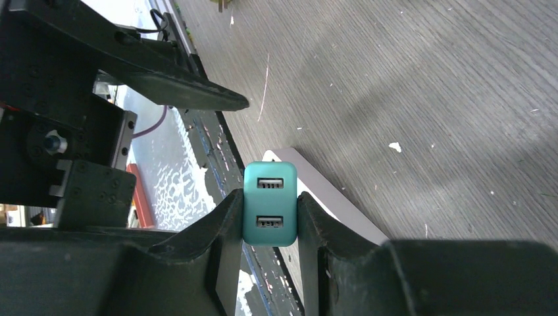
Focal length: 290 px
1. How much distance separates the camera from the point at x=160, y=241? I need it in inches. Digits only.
5.6
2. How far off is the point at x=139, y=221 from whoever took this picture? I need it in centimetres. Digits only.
76.4
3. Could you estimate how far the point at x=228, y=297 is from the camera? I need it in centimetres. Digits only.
9.4
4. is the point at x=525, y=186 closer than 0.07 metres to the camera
nope
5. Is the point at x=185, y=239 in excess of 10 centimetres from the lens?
nope
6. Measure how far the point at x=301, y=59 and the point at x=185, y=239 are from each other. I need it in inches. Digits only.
9.6
